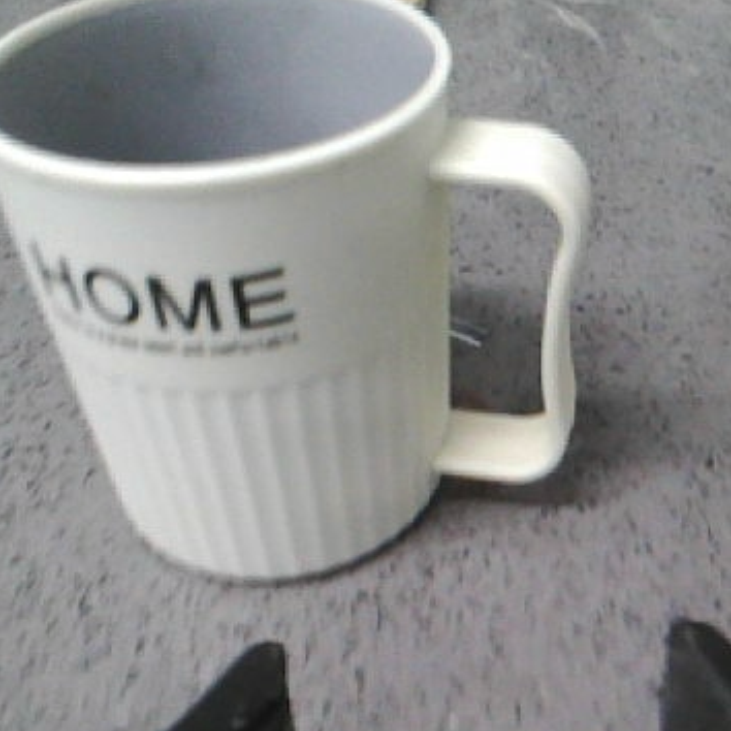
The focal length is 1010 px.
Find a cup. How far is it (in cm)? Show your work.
Location: (283, 374)
Edge pixels: (59, 345), (558, 136)
Size in the image = √((558 - 59)² + (345 - 136)²) = 541 px
Physical size ≈ 9.5 cm
Distance = focal length · physical size / size in the image = 1010 · 9.5 / 541 = 17.7 cm
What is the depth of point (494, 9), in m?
0.444
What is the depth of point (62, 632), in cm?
20.6
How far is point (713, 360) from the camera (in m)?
0.267
